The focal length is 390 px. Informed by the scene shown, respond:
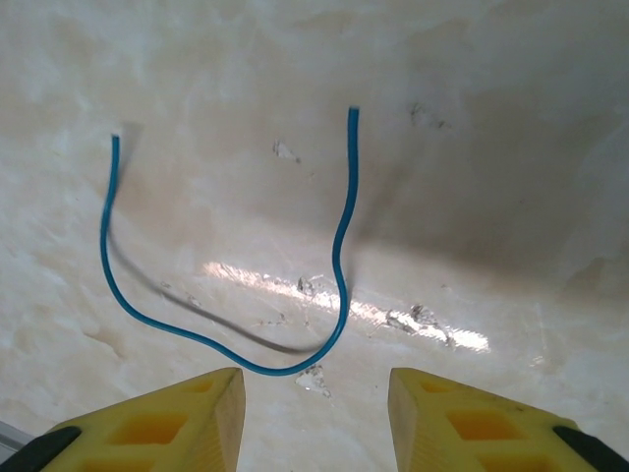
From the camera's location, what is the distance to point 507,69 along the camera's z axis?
0.394 feet

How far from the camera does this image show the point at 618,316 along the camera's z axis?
127 millimetres

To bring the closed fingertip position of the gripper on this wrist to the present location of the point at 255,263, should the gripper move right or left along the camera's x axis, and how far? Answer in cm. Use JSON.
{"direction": "left", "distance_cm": 2.6}

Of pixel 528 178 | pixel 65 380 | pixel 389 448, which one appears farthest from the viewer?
pixel 65 380

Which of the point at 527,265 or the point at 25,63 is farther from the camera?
the point at 25,63

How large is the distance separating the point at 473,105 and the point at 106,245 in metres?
0.168

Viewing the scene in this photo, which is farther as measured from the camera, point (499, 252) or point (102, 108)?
point (102, 108)

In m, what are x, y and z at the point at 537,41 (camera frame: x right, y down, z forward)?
(0.068, -0.060, 0.116)

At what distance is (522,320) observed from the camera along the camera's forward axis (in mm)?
136

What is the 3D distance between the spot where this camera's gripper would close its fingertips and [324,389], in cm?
7.9

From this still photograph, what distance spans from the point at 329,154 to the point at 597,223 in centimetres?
9.1

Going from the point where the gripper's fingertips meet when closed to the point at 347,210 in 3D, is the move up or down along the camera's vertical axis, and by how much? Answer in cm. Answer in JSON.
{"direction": "up", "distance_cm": 4.6}

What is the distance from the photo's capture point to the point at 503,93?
122mm

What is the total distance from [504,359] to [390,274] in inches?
2.03

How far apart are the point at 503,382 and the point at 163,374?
0.154 metres

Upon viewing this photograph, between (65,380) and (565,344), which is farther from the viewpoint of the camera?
(65,380)

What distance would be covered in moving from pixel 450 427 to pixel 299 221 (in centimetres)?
10.0

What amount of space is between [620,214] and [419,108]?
7.2cm

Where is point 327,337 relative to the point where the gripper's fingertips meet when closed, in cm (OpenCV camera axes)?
(0.5, 0.5, 6.7)

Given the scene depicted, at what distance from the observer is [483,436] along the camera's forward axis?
7.1 centimetres

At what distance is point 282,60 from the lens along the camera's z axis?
5.49 inches

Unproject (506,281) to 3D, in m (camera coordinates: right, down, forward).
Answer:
(0.067, 0.015, 0.135)

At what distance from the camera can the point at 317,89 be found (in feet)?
0.454

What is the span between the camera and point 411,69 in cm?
12.8

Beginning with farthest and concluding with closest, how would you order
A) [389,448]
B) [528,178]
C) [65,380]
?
[65,380]
[389,448]
[528,178]

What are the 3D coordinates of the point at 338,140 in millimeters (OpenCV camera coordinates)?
(9, -36, 140)

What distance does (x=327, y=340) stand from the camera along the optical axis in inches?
6.31
